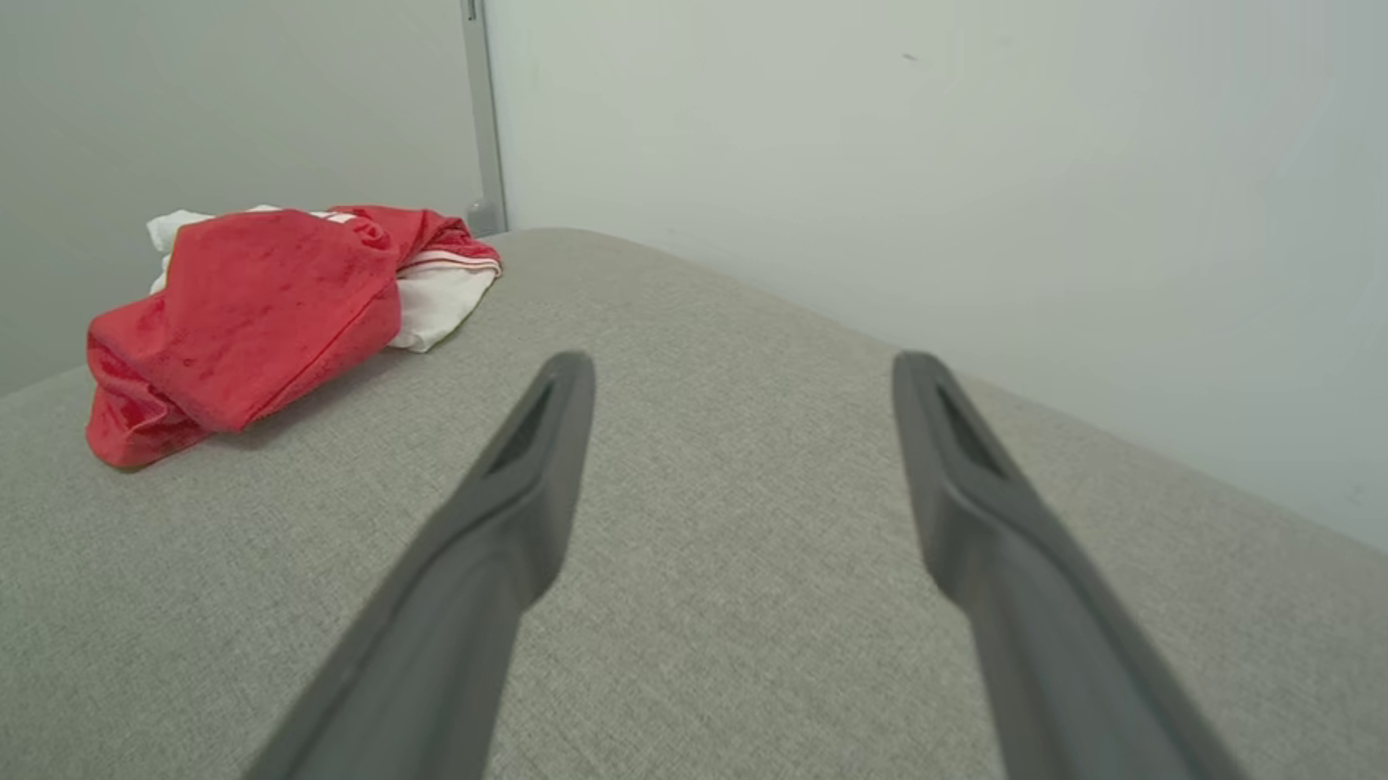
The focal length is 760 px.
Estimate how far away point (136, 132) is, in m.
0.735
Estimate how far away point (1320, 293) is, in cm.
47.1
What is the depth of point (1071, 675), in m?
0.063
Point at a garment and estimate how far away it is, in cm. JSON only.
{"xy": [262, 307], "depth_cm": 39.2}
